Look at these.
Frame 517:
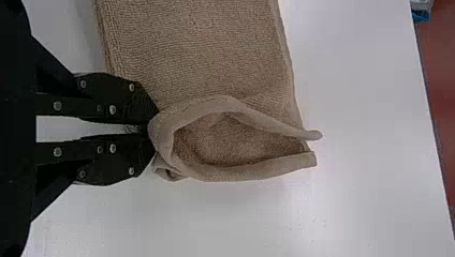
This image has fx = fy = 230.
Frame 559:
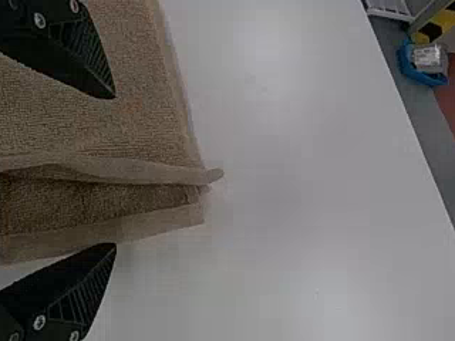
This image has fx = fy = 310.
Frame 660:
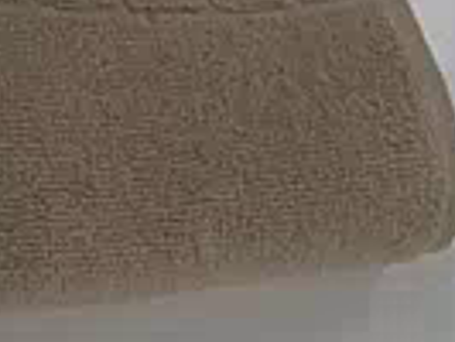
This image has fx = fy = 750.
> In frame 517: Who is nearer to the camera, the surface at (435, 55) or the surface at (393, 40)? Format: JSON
{"value": "surface at (393, 40)"}
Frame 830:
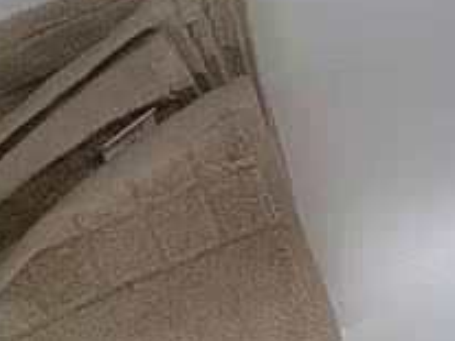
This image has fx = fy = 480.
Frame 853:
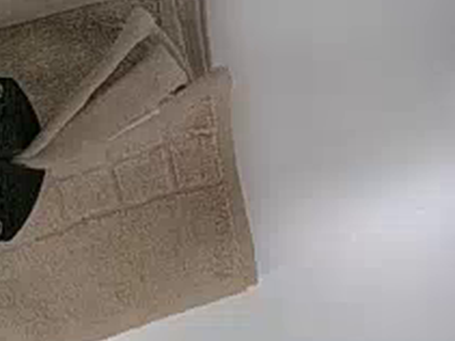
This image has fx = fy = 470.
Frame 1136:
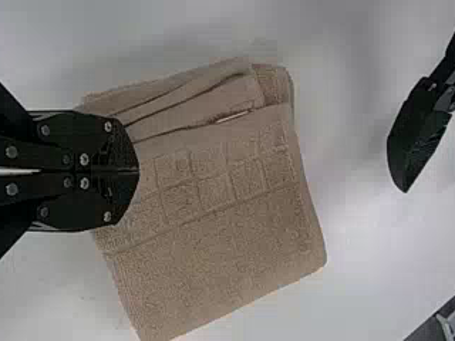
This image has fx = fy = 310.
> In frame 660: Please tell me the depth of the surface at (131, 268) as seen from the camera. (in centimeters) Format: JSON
{"value_cm": 21.8}
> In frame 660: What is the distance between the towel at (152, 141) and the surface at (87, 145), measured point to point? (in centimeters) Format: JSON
{"value_cm": 2.1}
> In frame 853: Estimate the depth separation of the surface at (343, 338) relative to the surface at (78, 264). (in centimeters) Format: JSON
{"value_cm": 11.2}
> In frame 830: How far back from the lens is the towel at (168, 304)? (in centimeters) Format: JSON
{"value_cm": 23.6}
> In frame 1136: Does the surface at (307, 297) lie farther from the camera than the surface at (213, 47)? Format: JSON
{"value": true}
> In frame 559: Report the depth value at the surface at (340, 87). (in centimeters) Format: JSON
{"value_cm": 34.1}
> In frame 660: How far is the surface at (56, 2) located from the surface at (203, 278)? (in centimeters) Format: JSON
{"value_cm": 10.0}
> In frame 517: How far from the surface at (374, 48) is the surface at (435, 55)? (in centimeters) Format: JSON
{"value_cm": 197.2}
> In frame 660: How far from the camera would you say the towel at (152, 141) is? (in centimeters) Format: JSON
{"value_cm": 23.2}
